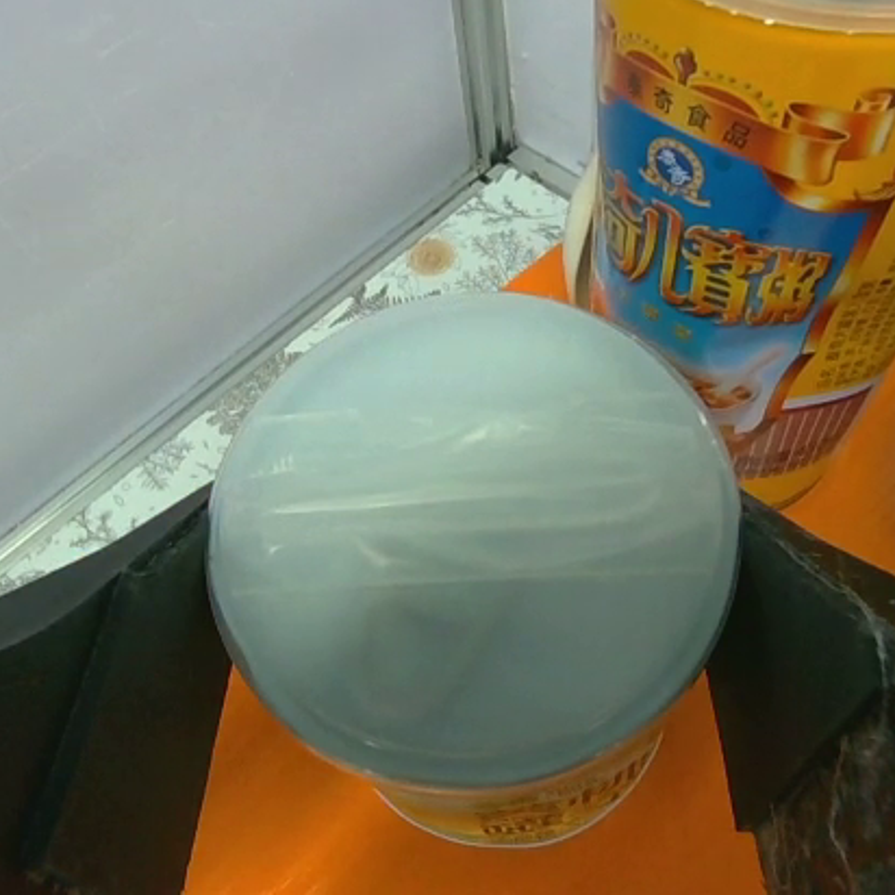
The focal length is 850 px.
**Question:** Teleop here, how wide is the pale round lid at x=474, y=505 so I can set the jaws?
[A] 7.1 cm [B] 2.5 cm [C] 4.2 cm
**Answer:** A

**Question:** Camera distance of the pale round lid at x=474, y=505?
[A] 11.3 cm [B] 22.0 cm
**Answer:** A

